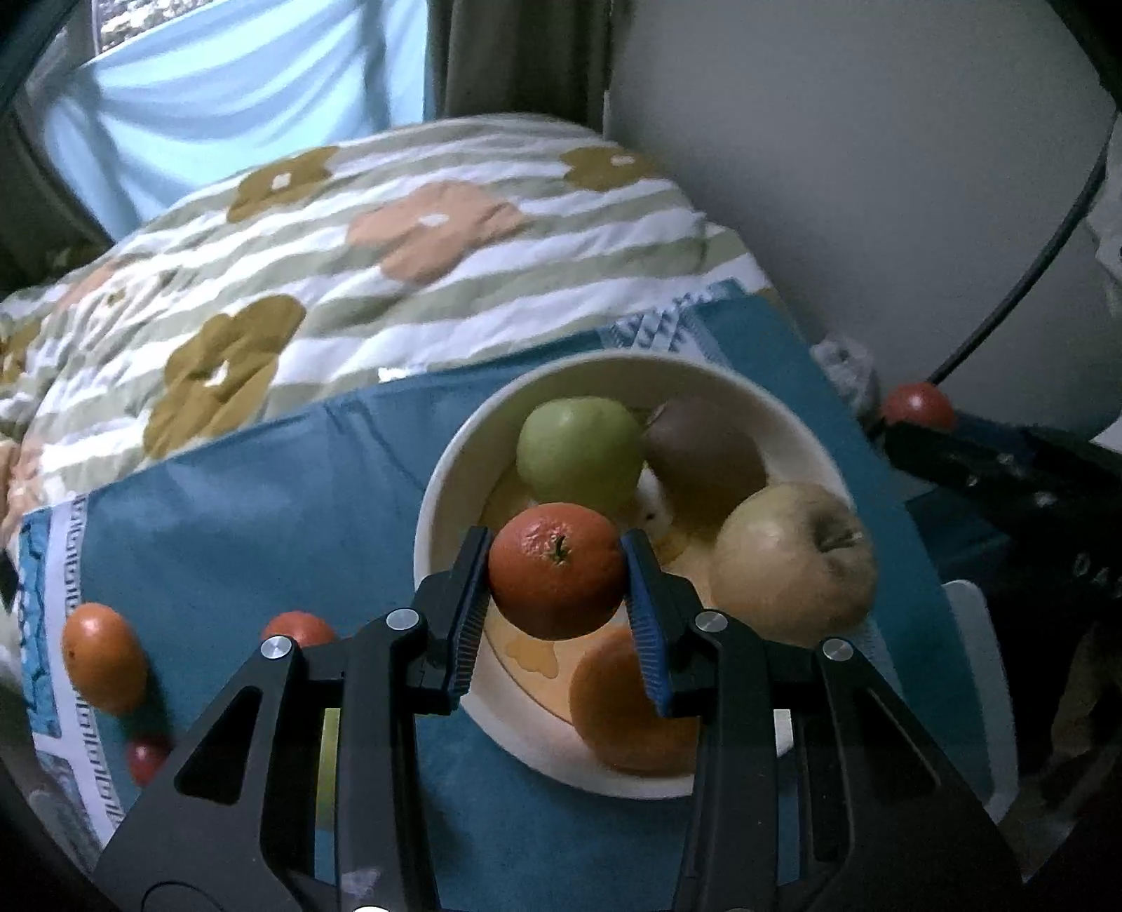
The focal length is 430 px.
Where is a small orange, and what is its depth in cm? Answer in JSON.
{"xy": [555, 565], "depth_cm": 9.7}
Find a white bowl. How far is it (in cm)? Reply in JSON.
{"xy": [637, 378], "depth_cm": 21.6}
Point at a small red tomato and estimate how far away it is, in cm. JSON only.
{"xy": [921, 403], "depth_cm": 11.2}
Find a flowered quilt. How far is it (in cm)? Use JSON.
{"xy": [317, 273], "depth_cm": 53.8}
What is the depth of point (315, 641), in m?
0.13
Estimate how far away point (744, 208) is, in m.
0.79
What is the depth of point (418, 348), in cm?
50.2
